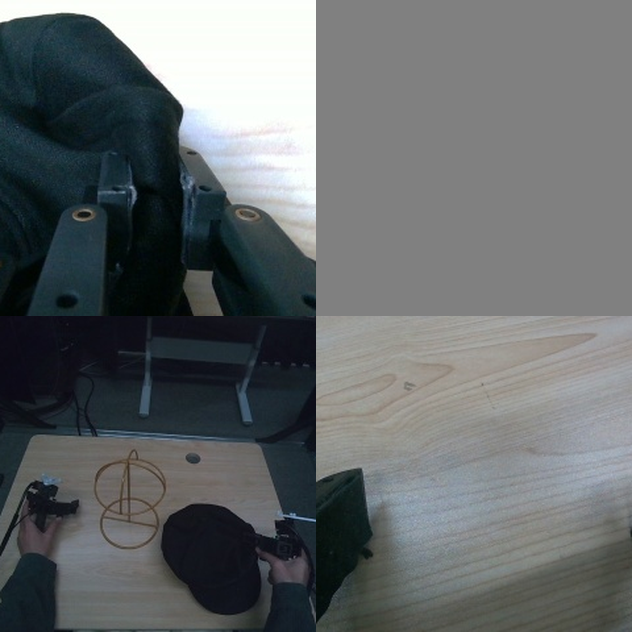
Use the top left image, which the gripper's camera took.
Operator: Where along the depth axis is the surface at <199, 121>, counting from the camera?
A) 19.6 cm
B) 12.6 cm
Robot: A
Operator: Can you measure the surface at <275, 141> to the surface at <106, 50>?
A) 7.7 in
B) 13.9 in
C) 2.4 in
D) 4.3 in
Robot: D
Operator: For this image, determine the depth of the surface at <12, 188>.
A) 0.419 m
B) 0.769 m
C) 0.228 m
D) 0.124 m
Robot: D
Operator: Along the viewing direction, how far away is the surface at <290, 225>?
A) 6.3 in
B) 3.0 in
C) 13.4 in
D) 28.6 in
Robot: A
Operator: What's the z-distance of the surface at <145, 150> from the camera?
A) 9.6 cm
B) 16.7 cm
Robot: A
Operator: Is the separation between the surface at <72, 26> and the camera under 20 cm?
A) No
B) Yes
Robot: B
